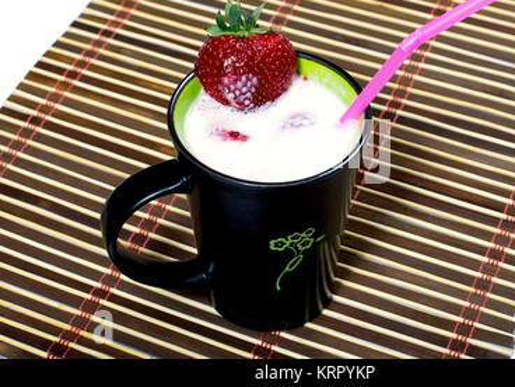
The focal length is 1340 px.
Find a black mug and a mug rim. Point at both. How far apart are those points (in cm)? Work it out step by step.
Black mug: at (247, 223), depth ~ 58.5 cm
Mug rim: at (259, 182), depth ~ 56.1 cm
Difference across the image ~ 1.9 cm
Depth difference = 58.5 - 56.1 = 2.4 cm
Straight-line distance = sqrt(difference across the image**2 + depth difference**2) = sqrt(1.9**2 + 2.4**2) = 3.1 cm
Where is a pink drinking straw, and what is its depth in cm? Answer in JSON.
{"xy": [428, 35], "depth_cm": 56.7}
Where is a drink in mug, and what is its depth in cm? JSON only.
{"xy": [252, 177], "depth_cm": 57.6}
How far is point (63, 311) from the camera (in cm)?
66.4
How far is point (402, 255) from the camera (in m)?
0.687
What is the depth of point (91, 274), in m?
0.679
